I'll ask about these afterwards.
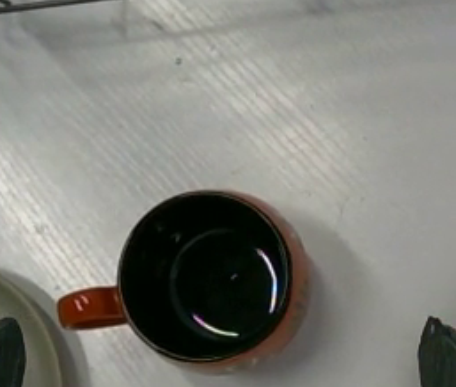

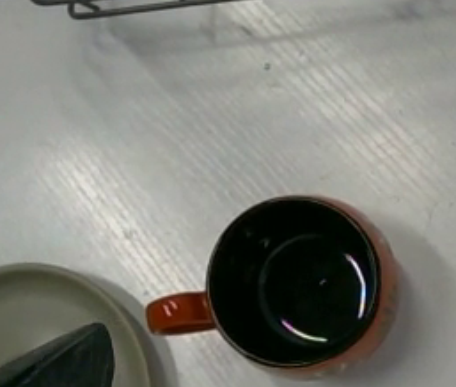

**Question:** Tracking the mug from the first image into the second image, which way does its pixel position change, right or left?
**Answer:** right

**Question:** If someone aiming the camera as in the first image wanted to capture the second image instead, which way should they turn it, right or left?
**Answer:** left

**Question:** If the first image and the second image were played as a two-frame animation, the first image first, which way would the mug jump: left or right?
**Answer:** right

